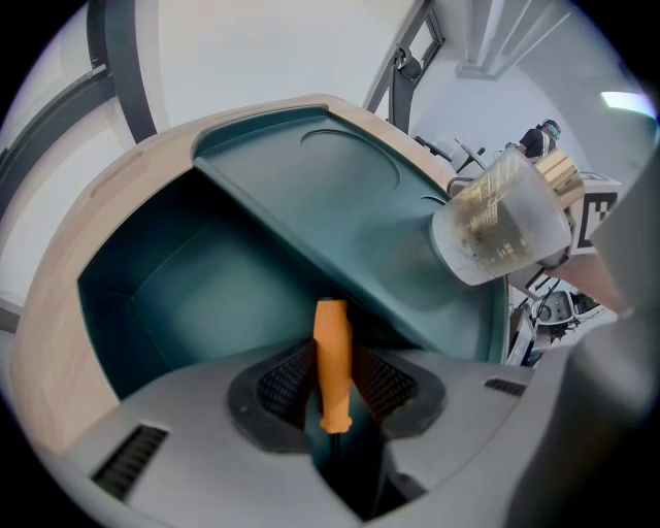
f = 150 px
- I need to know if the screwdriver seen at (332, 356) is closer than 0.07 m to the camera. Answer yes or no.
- no
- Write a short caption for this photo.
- Gripper holding an orange-handled tool
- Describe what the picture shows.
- A gripper holds a tool with an orange handle over a dark green container with a wooden-looking rim and a green tray across part of it, while a clear jar with a gold top sits to the right and a bright room is visible behind.
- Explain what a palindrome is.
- A palindrome is a word or phrase that reads the same forwards and backwards, such as "level".
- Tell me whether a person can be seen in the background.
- Yes, a person in dark clothing is visible in the background at the upper right.
